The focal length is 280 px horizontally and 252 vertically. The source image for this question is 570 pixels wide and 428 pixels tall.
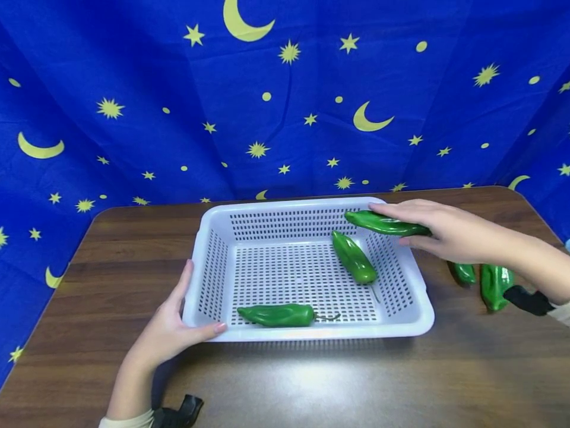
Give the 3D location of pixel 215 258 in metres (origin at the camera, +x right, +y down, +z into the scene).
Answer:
(-0.128, 0.092, 0.511)

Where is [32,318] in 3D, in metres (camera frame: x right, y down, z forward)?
(-0.466, 0.215, 0.491)

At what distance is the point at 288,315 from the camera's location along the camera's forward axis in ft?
1.472

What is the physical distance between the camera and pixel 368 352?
0.453 meters

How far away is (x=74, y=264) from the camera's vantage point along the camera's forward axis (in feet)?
1.899

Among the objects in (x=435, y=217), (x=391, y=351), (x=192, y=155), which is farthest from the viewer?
(x=192, y=155)

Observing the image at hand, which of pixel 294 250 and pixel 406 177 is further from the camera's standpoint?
pixel 406 177

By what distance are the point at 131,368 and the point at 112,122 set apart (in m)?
0.432

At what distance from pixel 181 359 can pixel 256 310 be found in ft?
0.484

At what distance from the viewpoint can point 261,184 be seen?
63.9cm

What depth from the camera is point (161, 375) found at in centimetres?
43.2

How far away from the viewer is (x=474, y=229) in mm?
331

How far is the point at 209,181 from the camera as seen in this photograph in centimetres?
62.5

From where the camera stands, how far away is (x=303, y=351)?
1.509 ft

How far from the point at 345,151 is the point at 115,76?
1.423ft

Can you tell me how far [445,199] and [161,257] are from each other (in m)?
0.643

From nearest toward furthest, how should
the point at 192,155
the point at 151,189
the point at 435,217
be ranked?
1. the point at 435,217
2. the point at 192,155
3. the point at 151,189

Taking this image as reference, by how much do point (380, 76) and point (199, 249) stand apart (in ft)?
1.415

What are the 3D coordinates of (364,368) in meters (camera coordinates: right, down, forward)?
(0.121, 0.262, 0.436)

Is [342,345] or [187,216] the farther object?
[187,216]

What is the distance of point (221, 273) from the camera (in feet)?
1.705

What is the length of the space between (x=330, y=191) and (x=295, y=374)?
42.9cm

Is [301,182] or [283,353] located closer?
[283,353]
